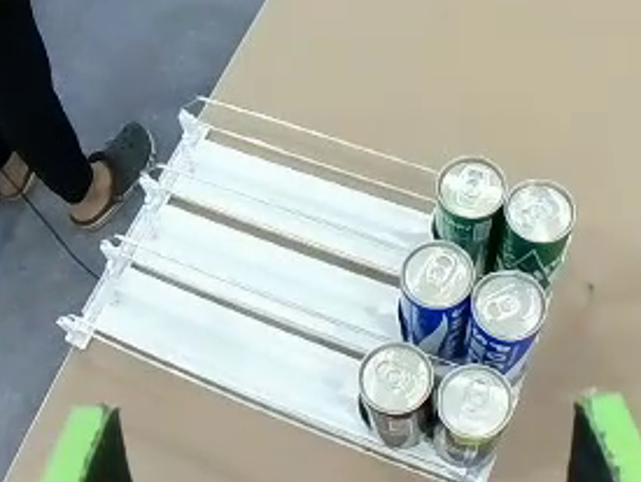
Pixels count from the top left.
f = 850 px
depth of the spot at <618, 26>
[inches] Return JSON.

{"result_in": 32.5}

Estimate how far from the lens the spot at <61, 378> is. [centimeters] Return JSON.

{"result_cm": 71.7}

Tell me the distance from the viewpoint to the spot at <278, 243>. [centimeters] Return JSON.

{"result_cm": 74.9}

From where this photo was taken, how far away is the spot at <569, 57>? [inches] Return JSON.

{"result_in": 32.0}

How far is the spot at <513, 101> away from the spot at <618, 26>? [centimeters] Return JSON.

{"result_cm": 15.7}

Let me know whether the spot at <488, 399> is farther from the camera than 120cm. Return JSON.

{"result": false}

